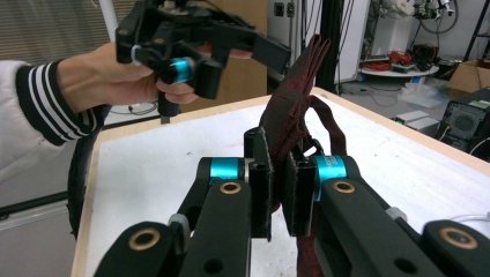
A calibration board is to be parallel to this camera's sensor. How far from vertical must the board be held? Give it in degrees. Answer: 30°
